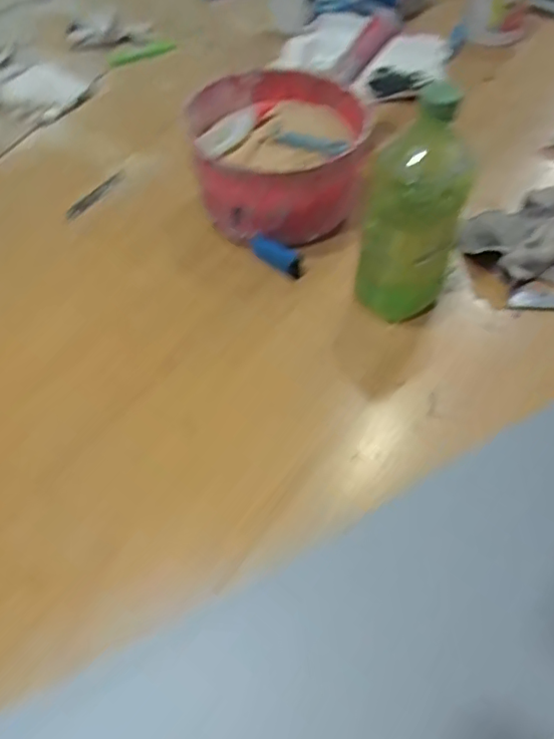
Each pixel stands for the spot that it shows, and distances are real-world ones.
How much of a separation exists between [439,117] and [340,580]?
353mm

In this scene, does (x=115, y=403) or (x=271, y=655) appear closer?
(x=271, y=655)

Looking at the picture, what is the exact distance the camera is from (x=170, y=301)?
57.2 cm

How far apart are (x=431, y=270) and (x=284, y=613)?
32.1 centimetres

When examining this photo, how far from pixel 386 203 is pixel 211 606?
342mm

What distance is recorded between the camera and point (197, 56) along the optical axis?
883 mm

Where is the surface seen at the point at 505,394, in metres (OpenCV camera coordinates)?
(0.209, 0.023, 0.514)

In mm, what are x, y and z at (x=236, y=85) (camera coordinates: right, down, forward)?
(-46, -323, 641)

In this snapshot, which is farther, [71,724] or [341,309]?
[341,309]

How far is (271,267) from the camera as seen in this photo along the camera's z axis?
60.5 centimetres

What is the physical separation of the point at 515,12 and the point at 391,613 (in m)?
0.97

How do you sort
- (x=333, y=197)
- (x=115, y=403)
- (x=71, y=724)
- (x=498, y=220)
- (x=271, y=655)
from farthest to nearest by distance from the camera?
(x=498, y=220) > (x=333, y=197) > (x=115, y=403) > (x=271, y=655) > (x=71, y=724)

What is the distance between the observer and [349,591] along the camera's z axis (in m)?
0.41

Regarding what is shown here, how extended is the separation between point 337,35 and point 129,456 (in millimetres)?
737

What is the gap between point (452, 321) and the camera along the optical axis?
1.828 feet

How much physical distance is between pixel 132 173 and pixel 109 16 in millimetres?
367

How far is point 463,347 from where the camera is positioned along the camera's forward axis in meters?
0.54

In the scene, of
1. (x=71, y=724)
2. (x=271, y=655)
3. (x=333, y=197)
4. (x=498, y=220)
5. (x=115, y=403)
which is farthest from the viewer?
(x=498, y=220)

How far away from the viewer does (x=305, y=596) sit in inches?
16.21

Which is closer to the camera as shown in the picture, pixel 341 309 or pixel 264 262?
pixel 341 309

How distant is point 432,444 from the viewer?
0.49 m

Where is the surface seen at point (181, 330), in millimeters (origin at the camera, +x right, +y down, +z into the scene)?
(-94, -38, 550)

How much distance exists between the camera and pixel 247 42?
92.0cm
